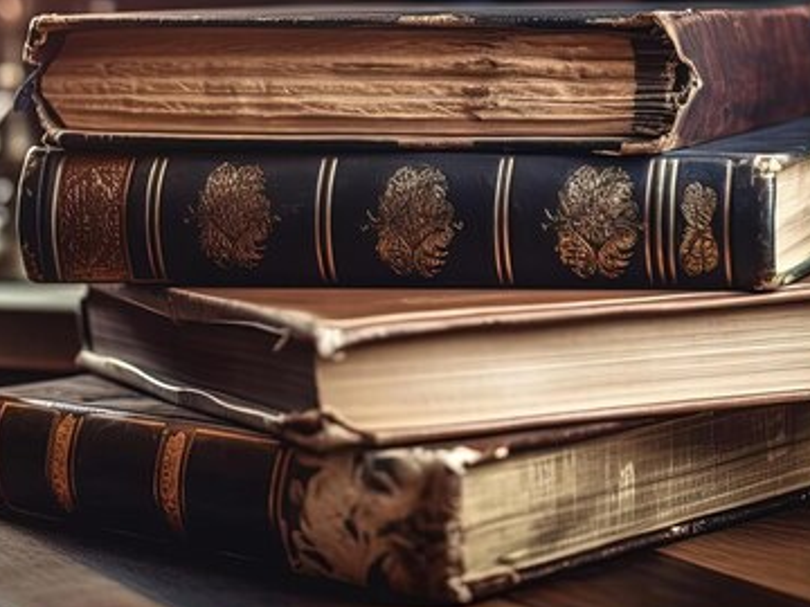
How far is the book spine at (397, 221) from me, looking through this camera in centimetres? Reply in plain English.

Maybe 101.3 centimetres.

Is the gap between the camera and pixel (30, 360) smaller than 200 centimetres?

yes

What's the depth of pixel (363, 216) in this frame in centimetres? Reply in plain English.

Pixel (363, 216) sits about 101.6 centimetres away.

What's the distance from my viewpoint to pixel (601, 41) in centimetres? Reply in plain English.

100.0 centimetres.

